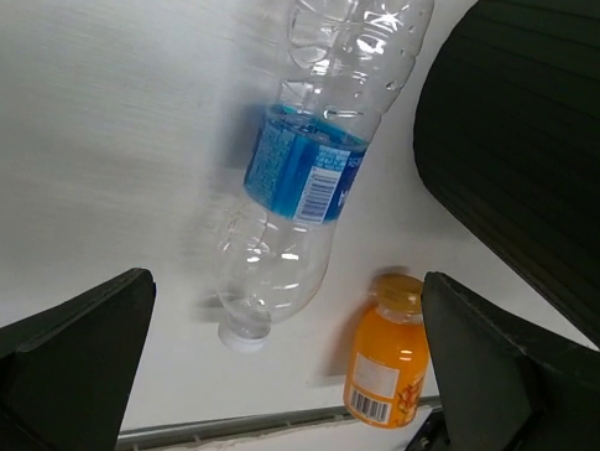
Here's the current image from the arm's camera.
- Let's figure out how wide the blue label @ (304, 165) is. Tell me briefly.
- The blue label @ (304, 165) has a width of 5.2cm.
- Which one is closer to the lens, the blue label @ (304, 165) or the orange bottle @ (390, 357), in this image? Answer in a sentence.
- Of the blue label @ (304, 165) and the orange bottle @ (390, 357), nearest the camera position is the blue label.
